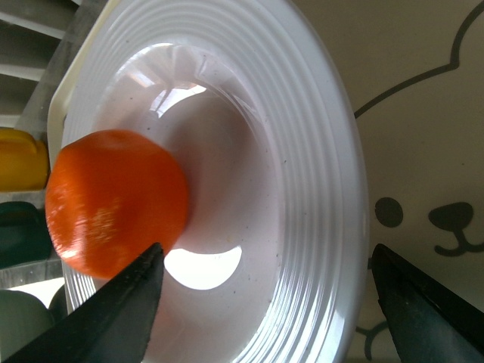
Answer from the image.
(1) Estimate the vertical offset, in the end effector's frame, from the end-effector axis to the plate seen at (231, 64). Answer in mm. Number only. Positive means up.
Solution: 52
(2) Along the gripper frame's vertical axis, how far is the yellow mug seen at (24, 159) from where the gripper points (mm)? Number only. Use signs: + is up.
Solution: -75
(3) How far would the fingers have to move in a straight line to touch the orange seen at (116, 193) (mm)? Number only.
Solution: 69
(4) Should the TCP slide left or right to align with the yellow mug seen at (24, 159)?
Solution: left
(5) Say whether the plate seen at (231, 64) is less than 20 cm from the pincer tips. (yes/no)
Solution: Yes
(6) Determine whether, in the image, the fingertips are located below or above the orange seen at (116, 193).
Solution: Below
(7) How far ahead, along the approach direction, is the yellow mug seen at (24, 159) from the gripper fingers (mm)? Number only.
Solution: 232
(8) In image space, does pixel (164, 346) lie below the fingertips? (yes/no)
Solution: Yes
